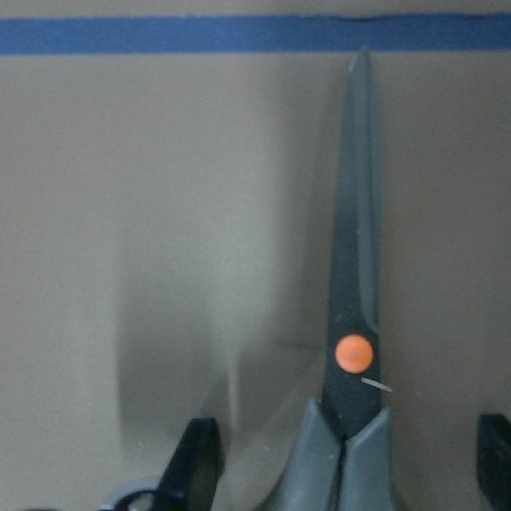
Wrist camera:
Operator: Determine the physical width of the orange pivot.
Robot: 1.1 centimeters
Operator: Report the depth value at the orange pivot.
Robot: 13.5 centimeters
